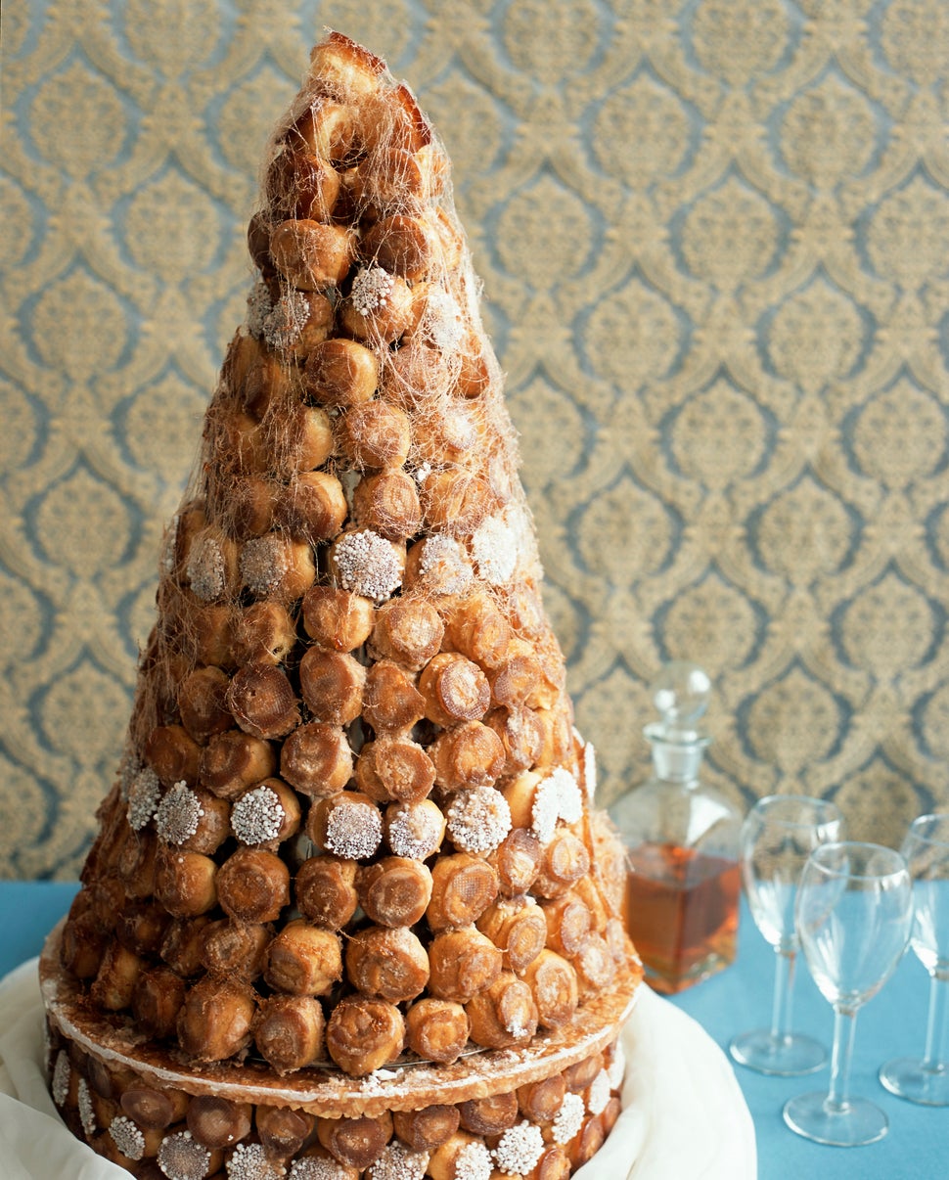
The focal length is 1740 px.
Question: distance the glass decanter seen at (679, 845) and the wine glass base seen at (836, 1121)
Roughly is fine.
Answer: 1 ft

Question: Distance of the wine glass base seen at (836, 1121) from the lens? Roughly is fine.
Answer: 4 ft

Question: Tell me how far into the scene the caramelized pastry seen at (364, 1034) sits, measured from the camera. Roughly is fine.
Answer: 3 ft

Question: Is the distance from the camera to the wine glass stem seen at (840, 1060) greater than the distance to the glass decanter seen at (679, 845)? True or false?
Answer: false

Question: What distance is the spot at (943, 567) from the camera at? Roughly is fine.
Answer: 5 ft

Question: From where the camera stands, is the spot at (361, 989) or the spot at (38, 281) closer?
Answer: the spot at (361, 989)

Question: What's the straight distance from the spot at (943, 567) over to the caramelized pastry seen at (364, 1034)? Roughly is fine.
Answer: 3 ft

